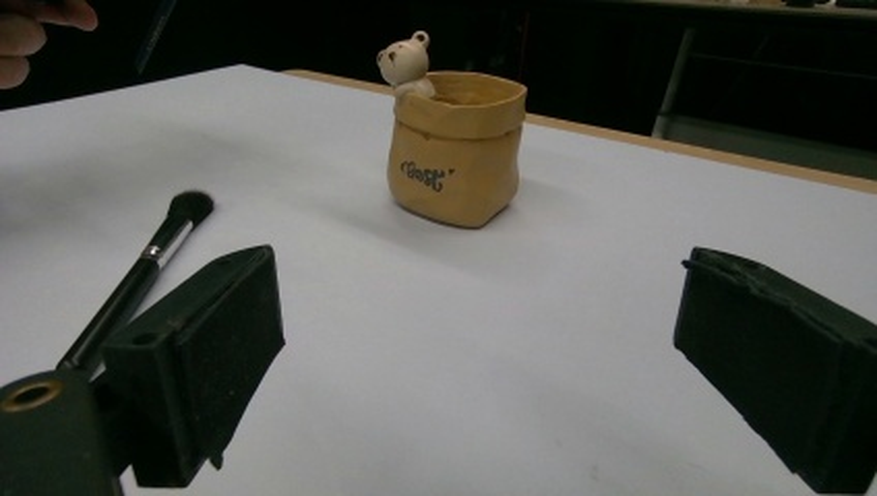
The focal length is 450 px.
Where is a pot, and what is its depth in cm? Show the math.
Location: (456, 164)
Edge pixels: (392, 143), (515, 154)
Span in the image = sqrt((515 - 392)^2 + (154 - 143)^2) = 123 px
Actual span ≈ 7.6 cm
Distance from the camera = focal length * actual span / span in the image = 450 * 7.6 / 123 = 27.8 cm
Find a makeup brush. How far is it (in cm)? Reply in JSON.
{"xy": [139, 273], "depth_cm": 22.1}
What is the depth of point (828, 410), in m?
0.066
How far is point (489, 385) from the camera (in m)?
0.181
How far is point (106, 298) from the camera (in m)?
0.222
